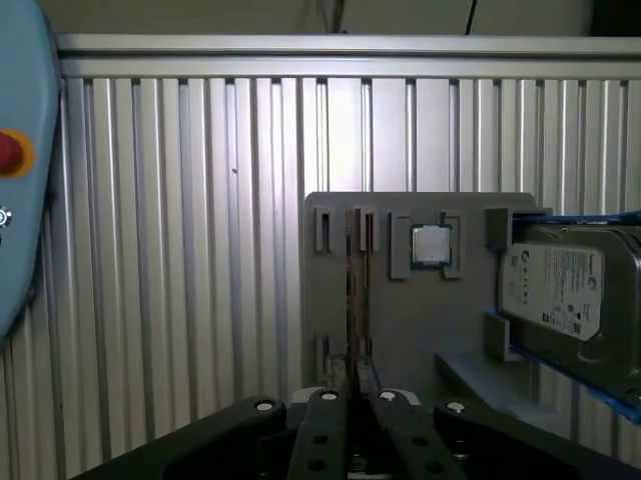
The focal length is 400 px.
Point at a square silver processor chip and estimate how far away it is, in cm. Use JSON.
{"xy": [431, 243], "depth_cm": 33.4}
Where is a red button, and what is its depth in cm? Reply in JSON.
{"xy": [15, 161], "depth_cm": 29.3}
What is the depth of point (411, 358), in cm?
35.0
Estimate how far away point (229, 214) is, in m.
0.343
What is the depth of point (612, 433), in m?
0.375
